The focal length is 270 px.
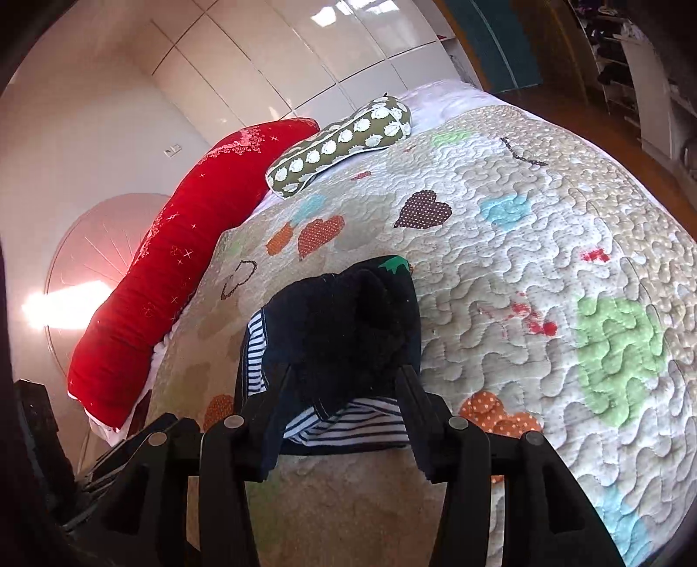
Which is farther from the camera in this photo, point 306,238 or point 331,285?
point 306,238

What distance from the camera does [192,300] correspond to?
0.62 meters

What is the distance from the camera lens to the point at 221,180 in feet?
2.39

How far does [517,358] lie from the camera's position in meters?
0.14

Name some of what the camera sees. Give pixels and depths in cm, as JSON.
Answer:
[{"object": "pants", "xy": [349, 323], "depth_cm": 18.8}]

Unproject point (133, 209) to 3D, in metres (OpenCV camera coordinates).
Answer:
(-1.373, -0.599, 1.281)

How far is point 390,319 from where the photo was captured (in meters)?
0.18

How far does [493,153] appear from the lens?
281 millimetres

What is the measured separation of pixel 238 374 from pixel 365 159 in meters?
0.52

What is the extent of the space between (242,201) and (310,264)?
1.920 ft

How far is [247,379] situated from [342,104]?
2068mm

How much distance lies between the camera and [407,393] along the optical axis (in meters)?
0.09

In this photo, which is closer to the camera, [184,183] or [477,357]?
[477,357]

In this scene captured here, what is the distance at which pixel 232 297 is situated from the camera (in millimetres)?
460

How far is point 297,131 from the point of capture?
3.458 ft

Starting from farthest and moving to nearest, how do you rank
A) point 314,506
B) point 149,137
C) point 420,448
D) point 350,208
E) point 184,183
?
point 149,137 → point 184,183 → point 350,208 → point 314,506 → point 420,448

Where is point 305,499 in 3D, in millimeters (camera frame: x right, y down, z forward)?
(-28, 150, 161)

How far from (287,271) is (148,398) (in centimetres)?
43.4
